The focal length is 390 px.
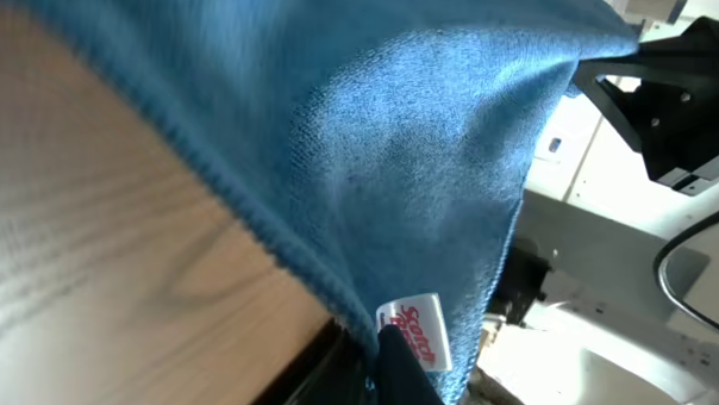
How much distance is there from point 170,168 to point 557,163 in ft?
11.579

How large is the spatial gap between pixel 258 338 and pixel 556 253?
11.110 ft

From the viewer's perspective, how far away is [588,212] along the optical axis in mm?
3089

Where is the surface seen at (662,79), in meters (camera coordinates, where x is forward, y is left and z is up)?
(0.216, -0.174, 0.071)

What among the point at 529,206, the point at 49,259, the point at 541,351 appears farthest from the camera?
the point at 541,351

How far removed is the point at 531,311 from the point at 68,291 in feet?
1.531

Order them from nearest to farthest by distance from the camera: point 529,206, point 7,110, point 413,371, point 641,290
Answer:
point 413,371 → point 7,110 → point 641,290 → point 529,206

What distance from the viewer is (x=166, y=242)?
0.186 metres

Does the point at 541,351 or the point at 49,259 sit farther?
the point at 541,351

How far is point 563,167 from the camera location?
3191mm

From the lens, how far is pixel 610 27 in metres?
0.219

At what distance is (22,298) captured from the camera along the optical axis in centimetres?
14.0

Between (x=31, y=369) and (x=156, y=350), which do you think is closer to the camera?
(x=31, y=369)

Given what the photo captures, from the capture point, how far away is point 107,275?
0.166 meters

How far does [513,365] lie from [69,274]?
418.9cm

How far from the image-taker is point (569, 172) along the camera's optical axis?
3.171 m

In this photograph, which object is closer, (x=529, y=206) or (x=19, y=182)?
(x=19, y=182)

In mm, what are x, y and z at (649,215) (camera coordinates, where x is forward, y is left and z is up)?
(2871, -2214, -95)

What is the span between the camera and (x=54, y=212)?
0.139 m

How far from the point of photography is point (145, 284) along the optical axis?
18.5 cm

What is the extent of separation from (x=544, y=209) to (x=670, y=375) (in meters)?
3.120

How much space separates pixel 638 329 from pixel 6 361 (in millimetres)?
538

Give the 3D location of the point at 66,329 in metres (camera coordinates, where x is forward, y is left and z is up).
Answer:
(0.159, 0.120, -0.052)
